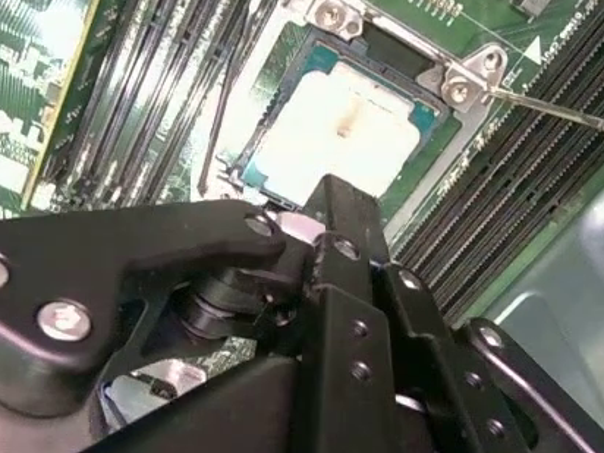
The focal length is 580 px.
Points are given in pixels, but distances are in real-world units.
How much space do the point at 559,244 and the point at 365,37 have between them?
0.105m

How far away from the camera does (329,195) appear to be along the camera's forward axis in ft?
0.512

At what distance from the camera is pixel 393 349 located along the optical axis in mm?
112

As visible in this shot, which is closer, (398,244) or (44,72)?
(44,72)

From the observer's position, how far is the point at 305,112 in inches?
7.21

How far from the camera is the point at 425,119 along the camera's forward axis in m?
0.186

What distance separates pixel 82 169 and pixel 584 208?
0.581 feet

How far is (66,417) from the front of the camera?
69 millimetres

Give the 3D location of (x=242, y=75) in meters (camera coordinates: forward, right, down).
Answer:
(0.184, -0.019, -0.048)

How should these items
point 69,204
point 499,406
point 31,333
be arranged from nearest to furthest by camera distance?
point 31,333
point 499,406
point 69,204

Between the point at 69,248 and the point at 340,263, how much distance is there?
5.6cm

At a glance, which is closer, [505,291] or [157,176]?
[157,176]

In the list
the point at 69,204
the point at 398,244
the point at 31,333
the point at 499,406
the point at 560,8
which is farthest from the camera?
the point at 398,244

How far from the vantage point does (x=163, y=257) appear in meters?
0.092

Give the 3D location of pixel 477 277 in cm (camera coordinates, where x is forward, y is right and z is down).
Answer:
(22.2, 6.7, 2.0)

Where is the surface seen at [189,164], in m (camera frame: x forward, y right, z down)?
(0.200, -0.039, -0.021)

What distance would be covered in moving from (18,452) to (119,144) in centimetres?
14.6

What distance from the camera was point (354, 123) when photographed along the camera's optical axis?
0.185 metres

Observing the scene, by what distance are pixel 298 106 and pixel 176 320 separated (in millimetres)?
94

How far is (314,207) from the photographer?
16.0 centimetres

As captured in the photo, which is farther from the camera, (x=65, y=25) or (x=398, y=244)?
(x=398, y=244)

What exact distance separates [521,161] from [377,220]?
67 millimetres

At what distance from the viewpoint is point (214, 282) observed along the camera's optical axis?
10.7cm
